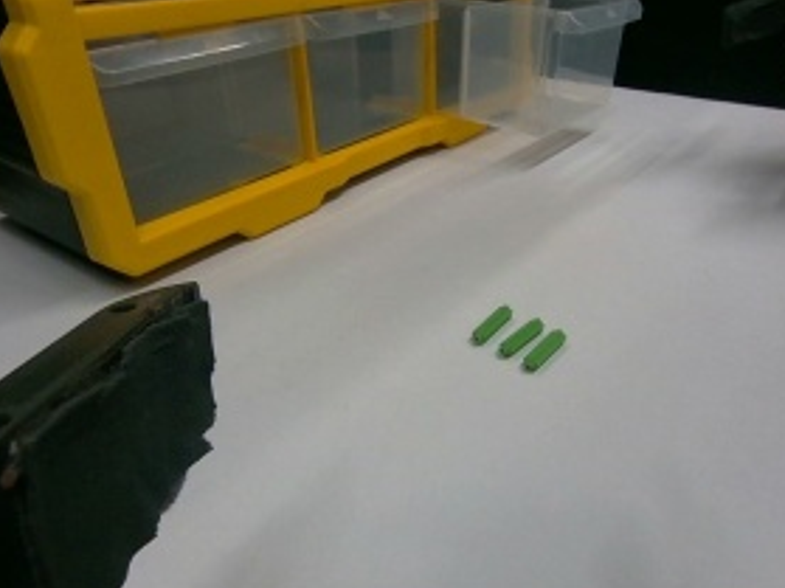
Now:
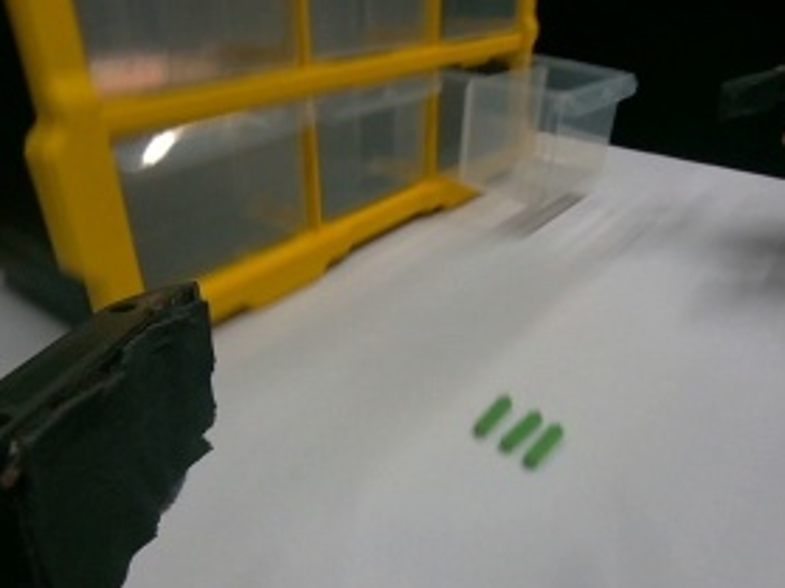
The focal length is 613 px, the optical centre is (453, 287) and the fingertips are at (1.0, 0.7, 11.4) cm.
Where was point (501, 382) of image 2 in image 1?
[500, 296]
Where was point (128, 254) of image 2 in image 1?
[112, 168]
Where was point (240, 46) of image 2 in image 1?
out of view
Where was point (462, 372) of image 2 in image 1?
[461, 288]
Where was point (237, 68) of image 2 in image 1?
out of view
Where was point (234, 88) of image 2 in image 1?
out of view
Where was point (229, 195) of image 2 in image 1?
[220, 123]
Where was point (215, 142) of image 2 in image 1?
[199, 56]
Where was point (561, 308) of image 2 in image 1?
[565, 229]
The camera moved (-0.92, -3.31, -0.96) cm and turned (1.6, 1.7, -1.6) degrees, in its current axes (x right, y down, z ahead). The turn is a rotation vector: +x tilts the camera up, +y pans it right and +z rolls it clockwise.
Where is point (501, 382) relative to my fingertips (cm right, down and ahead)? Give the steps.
Same point in image 1: (500, 296)
Lens distortion: small
Without the rotation = (500, 296) rotated by (-1.6, -1.7, 1.6) degrees = (481, 314)
Shift in y = 314 - 382 = -68 px
Pixels from centre = 314 - 287 = 27 px
Depth = (focal length * move down - pixels from centre * move ahead) / shift = (613 * (-3.31) - 27 * (-0.96)) / (-68) = (-2029.03 - (-25.92)) / (-68) = -2003.11 / (-68) = 29.5 cm
Right of the camera = (x - centre x) * depth / focal length = (501 - 453) * 29.5 / 613 = 2.3 cm
Down from the camera = (y - centre y) * depth / focal length = (382 - 287) * 29.5 / 613 = 4.6 cm
Offset = (right, down, depth) - fingertips = (2.3, 4.6, 29.5) - (1.0, 0.7, 11.4) = (1.3, 3.9, 18.1) cm
Is that point where the fingertips would close? no
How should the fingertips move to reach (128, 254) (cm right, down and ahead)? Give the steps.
Same point in image 1: (112, 168)
Lens distortion: small
Without the rotation = (112, 168) rotated by (-1.6, -1.7, 1.6) degrees = (93, 174)
Shift in y = 174 - 254 = -80 px
Pixels from centre = 174 - 287 = -113 px
Depth = (focal length * move down - pixels from centre * move ahead) / shift = (613 * (-3.31) - (-113) * (-0.96)) / (-80) = (-2029.03 - 108.48) / (-80) = -2137.51 / (-80) = 26.7 cm
Right of the camera = (x - centre x) * depth / focal length = (128 - 453) * 26.7 / 613 = -14.2 cm
Down from the camera = (y - centre y) * depth / focal length = (254 - 287) * 26.7 / 613 = -1.4 cm
Offset = (right, down, depth) - fingertips = (-14.2, -1.4, 26.7) - (1.0, 0.7, 11.4) = (-15.2, -2.1, 15.3) cm
Is that point where the fingertips would close? no
